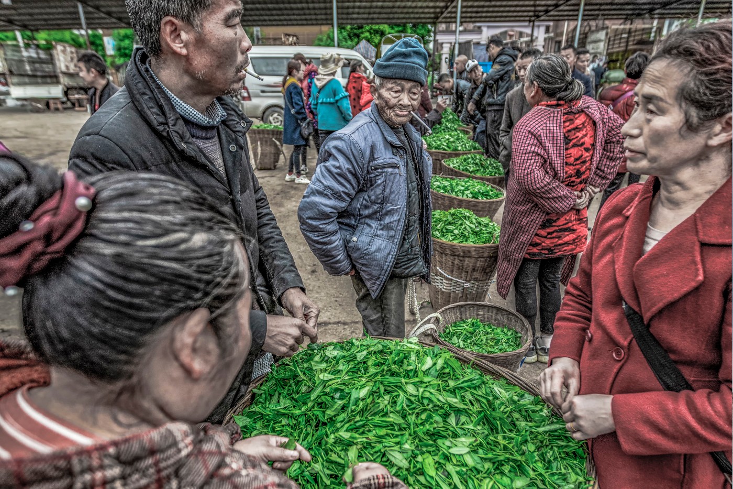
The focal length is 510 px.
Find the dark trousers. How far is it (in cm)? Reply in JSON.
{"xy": [545, 291], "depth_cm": 263.4}
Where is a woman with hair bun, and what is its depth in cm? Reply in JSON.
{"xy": [552, 191], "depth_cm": 230.9}
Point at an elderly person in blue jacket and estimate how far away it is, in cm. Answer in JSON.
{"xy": [377, 194], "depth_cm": 202.3}
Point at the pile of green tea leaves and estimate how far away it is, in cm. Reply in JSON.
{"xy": [481, 337], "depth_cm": 246.5}
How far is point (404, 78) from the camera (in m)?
2.019
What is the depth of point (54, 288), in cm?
85.8
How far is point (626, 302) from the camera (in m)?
1.270
